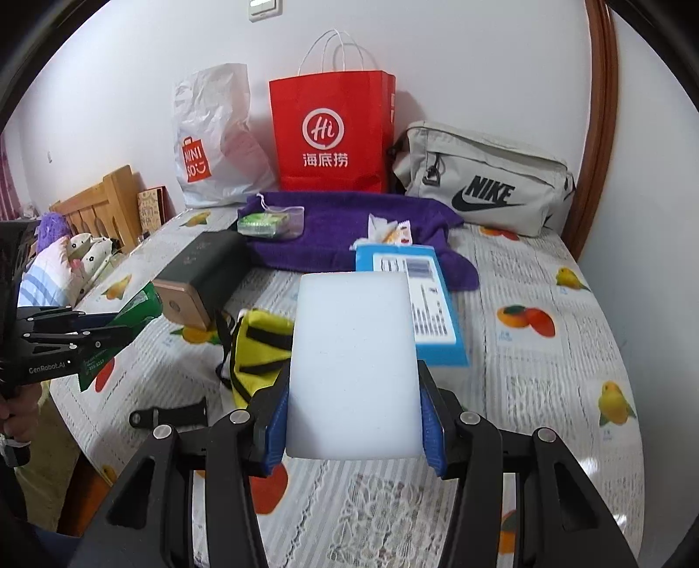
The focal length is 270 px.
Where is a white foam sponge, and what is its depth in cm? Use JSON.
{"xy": [353, 383], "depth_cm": 9.3}
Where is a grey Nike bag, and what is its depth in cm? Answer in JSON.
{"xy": [498, 182], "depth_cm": 40.6}
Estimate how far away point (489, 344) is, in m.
0.26
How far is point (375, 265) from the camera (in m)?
0.26
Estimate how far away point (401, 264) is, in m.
0.27
